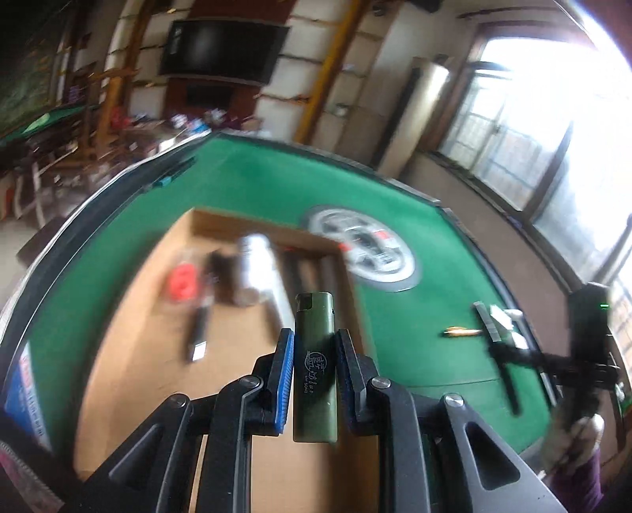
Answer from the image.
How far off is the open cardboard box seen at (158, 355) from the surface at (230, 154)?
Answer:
roughly 560 mm
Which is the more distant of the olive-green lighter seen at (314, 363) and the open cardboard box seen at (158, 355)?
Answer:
the open cardboard box
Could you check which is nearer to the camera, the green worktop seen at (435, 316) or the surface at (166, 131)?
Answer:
the green worktop seen at (435, 316)
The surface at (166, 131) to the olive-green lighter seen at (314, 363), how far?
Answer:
roughly 2490 mm
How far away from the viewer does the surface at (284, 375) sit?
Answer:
roughly 80 mm
